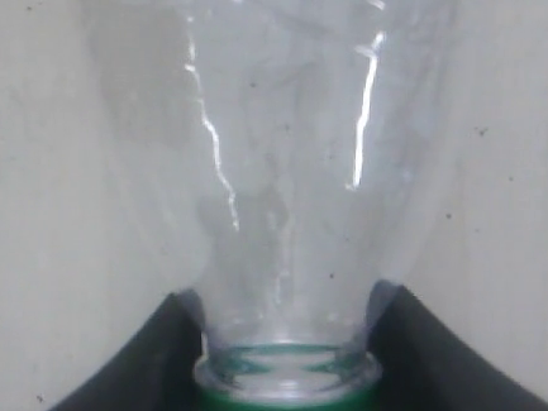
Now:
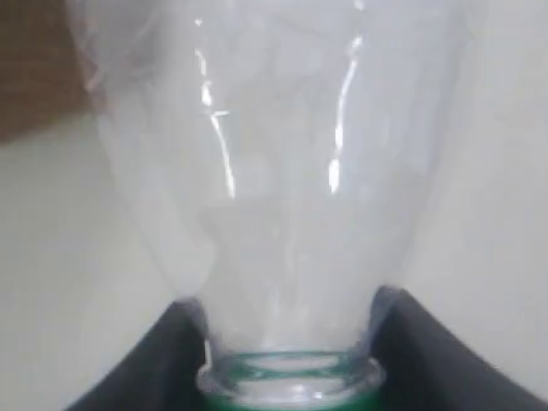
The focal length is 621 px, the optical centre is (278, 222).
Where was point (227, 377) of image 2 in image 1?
moved
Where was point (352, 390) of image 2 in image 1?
moved
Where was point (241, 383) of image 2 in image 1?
moved
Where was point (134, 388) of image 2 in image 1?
on the gripper
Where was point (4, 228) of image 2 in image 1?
out of view
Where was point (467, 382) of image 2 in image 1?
on the gripper
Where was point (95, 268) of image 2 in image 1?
out of view
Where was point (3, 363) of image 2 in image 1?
out of view
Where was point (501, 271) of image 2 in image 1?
out of view
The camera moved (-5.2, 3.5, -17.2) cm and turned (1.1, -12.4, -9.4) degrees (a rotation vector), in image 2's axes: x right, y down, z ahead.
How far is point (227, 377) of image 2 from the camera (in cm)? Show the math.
In image 1: it moved, so can't triangulate
Estimated depth: about 11.1 cm
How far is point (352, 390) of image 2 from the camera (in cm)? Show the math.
In image 1: it moved, so can't triangulate
Estimated depth: about 10.9 cm
